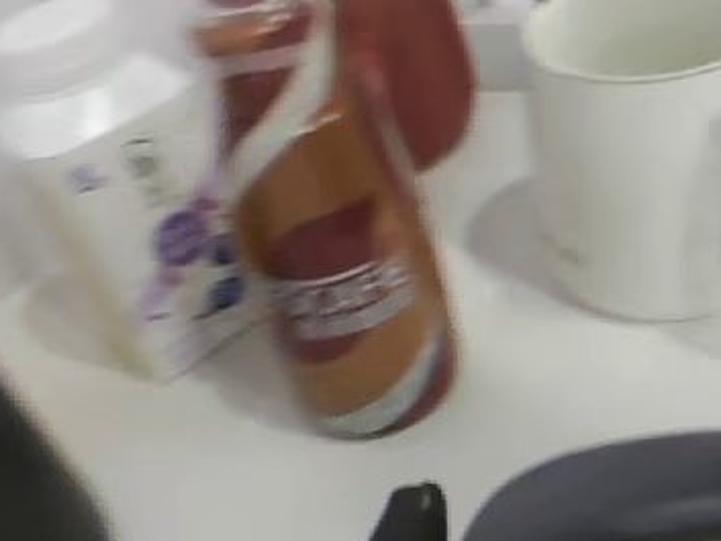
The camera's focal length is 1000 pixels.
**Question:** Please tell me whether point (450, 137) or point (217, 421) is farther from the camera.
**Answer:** point (450, 137)

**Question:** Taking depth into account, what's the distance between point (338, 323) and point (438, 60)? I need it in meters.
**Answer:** 0.177

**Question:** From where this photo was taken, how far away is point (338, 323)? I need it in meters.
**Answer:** 0.282

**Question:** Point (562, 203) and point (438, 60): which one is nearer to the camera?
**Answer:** point (562, 203)

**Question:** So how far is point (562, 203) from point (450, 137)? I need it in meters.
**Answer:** 0.125

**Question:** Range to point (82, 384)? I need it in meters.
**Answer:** 0.375

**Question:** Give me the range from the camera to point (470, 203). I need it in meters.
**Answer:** 0.403

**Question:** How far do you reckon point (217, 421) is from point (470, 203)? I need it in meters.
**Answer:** 0.136

